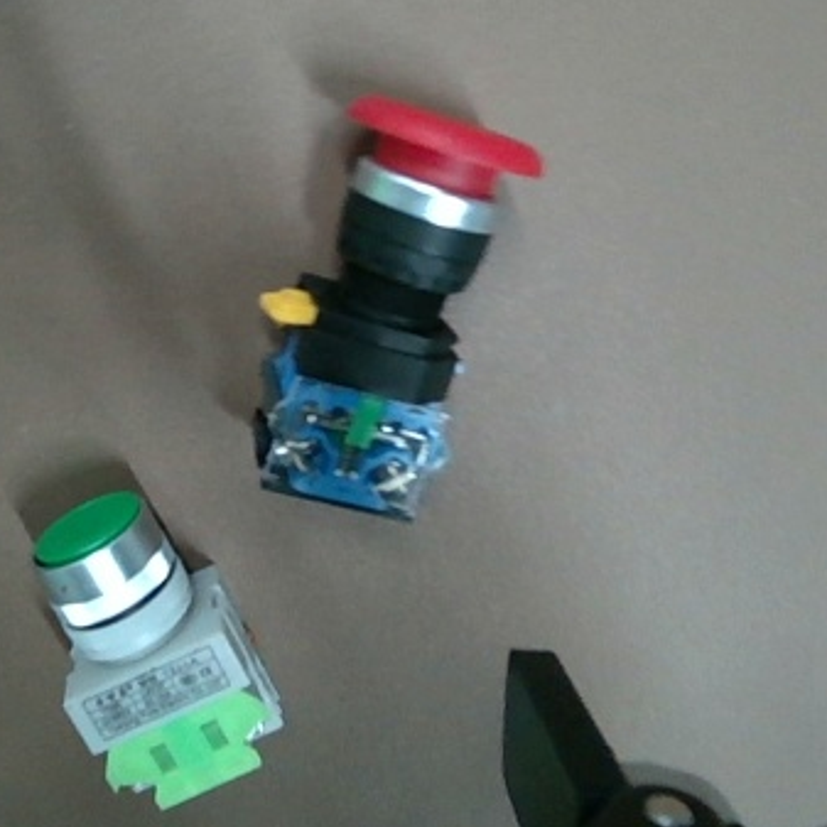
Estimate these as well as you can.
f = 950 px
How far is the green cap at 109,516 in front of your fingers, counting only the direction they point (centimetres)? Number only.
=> 3.3
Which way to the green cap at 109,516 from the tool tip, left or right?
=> left
